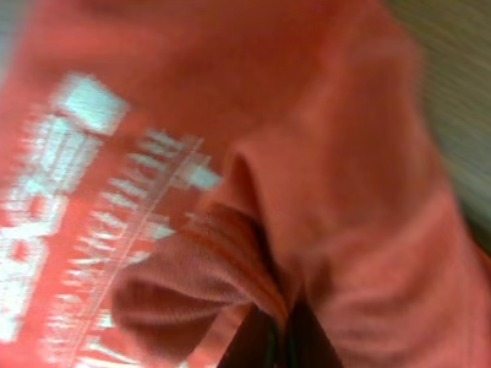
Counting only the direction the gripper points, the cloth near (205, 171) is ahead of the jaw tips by 1.1 inches.
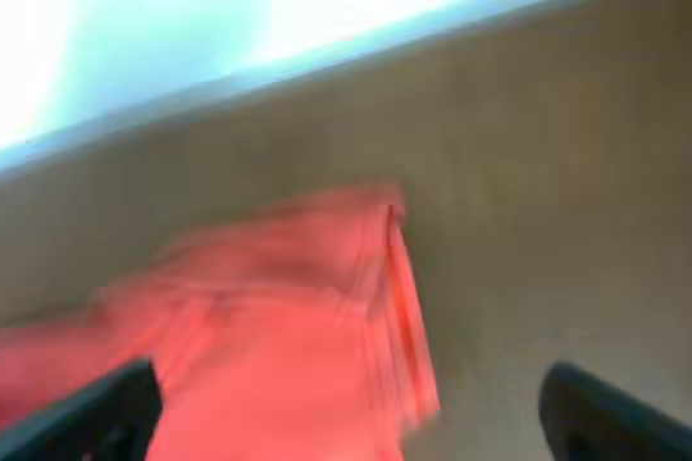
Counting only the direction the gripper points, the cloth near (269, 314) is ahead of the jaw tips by 6.4 inches.
